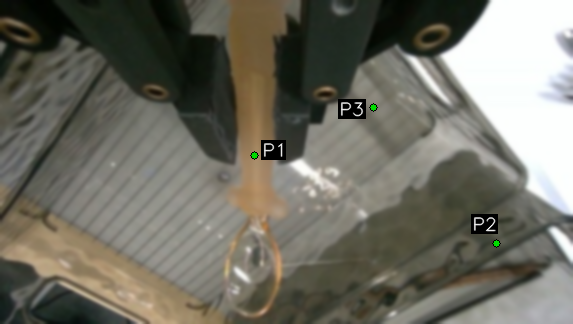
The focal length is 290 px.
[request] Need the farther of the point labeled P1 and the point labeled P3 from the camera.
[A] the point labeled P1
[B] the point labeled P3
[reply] [B] the point labeled P3
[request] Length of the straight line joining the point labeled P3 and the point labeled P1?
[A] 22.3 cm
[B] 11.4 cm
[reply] [B] 11.4 cm
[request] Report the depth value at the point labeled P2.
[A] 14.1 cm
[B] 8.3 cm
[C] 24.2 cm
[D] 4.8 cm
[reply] [A] 14.1 cm
